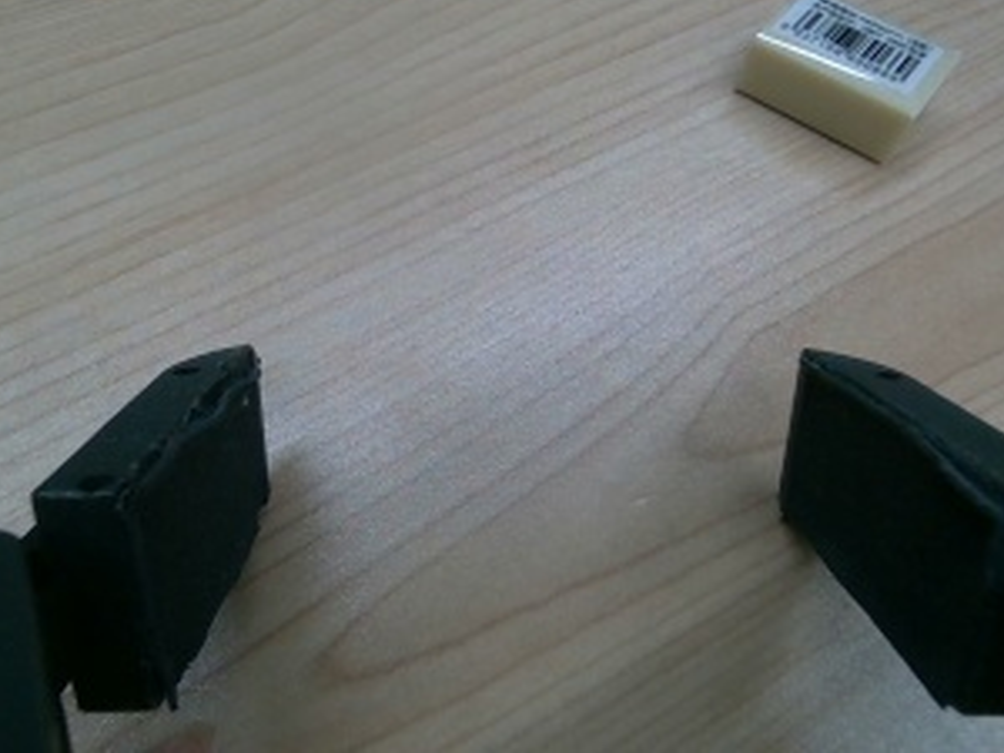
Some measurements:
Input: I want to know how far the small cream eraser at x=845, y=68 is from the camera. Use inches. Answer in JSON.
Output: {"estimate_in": 5.1}
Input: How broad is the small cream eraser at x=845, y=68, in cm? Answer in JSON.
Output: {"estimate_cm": 2.2}
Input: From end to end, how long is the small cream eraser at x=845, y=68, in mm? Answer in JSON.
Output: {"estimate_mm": 32}
